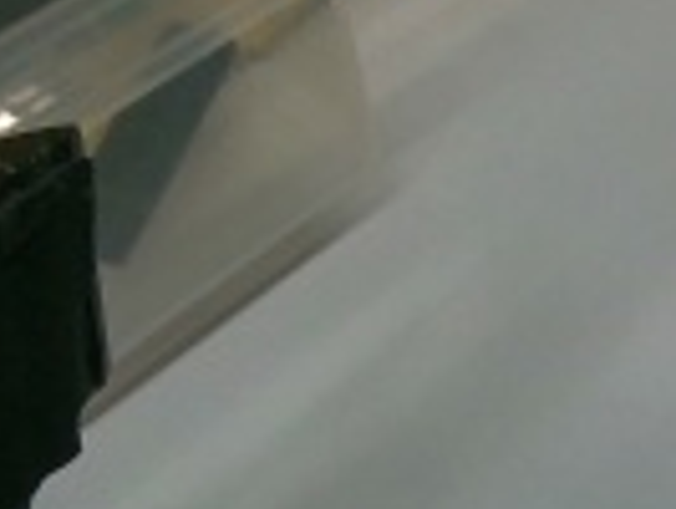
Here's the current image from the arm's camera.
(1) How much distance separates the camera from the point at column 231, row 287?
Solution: Its depth is about 25.6 cm.
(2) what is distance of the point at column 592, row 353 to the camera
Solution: 22.8 cm from the camera.
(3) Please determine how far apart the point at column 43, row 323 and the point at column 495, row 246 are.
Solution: It's about 17.3 cm.
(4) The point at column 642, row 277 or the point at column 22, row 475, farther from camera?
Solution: The point at column 642, row 277 is the more distant one.
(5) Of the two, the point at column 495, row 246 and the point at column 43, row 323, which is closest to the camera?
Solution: The point at column 43, row 323 is nearer.
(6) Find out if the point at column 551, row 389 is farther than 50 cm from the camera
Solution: No.
